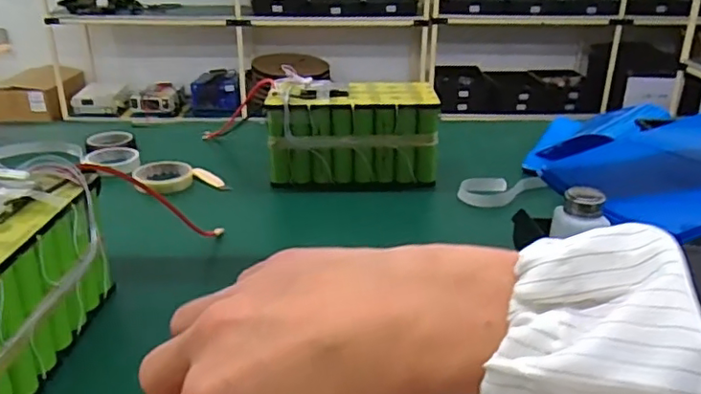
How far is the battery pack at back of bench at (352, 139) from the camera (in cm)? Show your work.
Endpoints: (268, 133), (438, 133)
True size ≈ 28.5 cm
Apparent size = 438 - 268 = 170 px
Focal length ≈ 600 px
Distance = focal length * true size / apparent size = 600 * 28.5 / 170 = 100.6 cm
